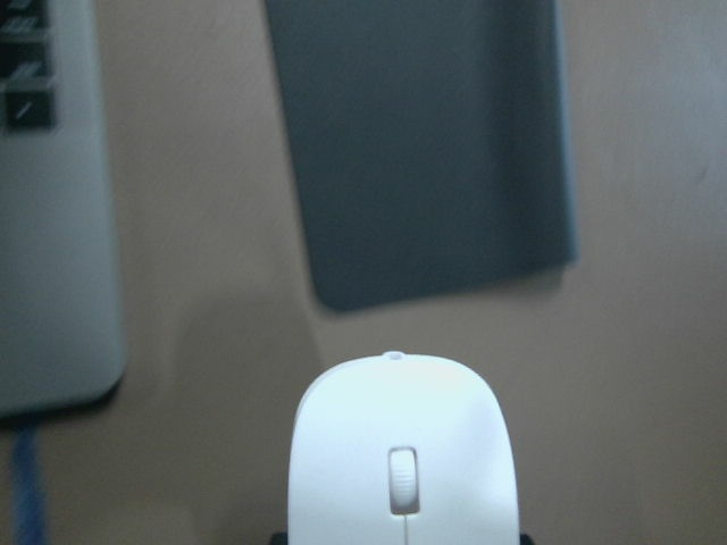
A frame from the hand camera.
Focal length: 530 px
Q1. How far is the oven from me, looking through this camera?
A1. No oven visible

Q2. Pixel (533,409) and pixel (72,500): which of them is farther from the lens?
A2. Pixel (533,409)

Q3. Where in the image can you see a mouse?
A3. (398,455)

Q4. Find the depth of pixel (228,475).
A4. About 7.8 inches

